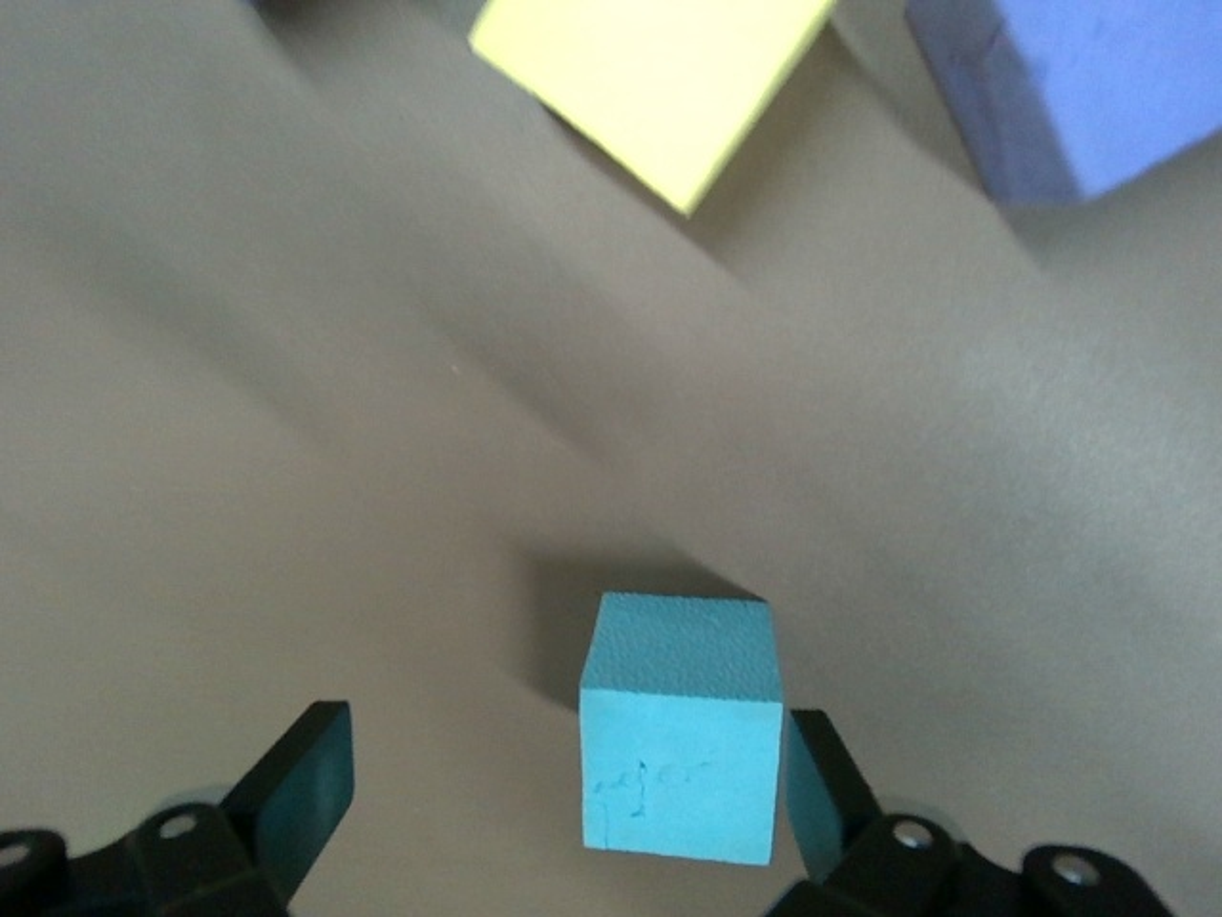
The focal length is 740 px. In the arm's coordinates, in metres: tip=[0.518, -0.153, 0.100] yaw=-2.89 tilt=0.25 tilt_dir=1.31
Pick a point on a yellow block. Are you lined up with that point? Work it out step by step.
Yellow block: at (663, 81)
Where the gripper would land: (624, 553)
Gap right in the picture ≈ 0.017 m
Gap up in the picture ≈ 0.140 m
Picture right, in the arm's axes = (cos(yaw), sin(yaw)) = (cos(-2.89), sin(-2.89)) = (-0.969, -0.249)
Picture up, in the arm's axes = (-sin(yaw), cos(yaw)) = (0.249, -0.969)
Move = gap right · picture right + gap up · picture up = 0.017 · (-0.969, -0.249) + 0.140 · (0.249, -0.969) = (0.018, -0.140) m
New position = tip + move = (0.518, -0.153) + (0.018, -0.140) = (0.536, -0.293) m
Length of the move = √(0.018² + (-0.140)²) = 0.141 m
Lined up (within 0.02 m)? 0.141 ≥ 0.02, so no
